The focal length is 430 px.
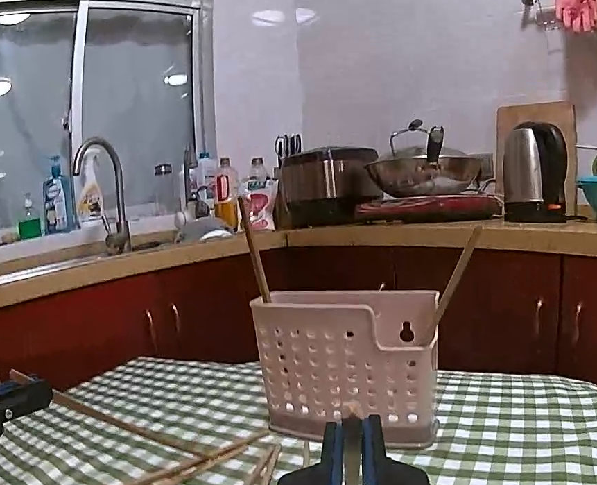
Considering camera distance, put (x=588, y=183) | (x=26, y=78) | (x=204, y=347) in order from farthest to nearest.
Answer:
1. (x=26, y=78)
2. (x=204, y=347)
3. (x=588, y=183)

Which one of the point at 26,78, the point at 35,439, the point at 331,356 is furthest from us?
the point at 26,78

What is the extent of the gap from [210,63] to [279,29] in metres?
0.405

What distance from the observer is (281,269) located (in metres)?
1.144

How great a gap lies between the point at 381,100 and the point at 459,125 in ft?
1.172

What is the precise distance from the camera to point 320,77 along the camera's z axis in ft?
5.920

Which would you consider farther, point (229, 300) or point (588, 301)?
point (229, 300)

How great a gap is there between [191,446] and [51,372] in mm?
523

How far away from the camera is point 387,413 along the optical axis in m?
0.374

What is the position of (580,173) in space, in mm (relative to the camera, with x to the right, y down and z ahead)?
(776, -235, 1008)

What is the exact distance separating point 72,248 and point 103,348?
617 mm

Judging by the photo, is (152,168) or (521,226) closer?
(521,226)

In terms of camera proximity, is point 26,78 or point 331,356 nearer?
point 331,356

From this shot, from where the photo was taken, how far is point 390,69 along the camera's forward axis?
4.962ft

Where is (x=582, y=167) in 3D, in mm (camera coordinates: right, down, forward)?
(788, -255, 1013)

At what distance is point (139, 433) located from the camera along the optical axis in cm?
44.7

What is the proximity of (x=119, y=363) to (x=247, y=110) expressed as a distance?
122.8 cm

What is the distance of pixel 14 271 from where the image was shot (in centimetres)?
115.7

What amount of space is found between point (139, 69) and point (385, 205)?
1.279 metres

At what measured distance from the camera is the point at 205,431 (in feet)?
1.487

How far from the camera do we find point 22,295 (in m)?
0.714

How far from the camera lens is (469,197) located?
100.4 cm

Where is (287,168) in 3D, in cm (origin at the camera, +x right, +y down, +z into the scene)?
(-3.6, -22.2, 127.7)
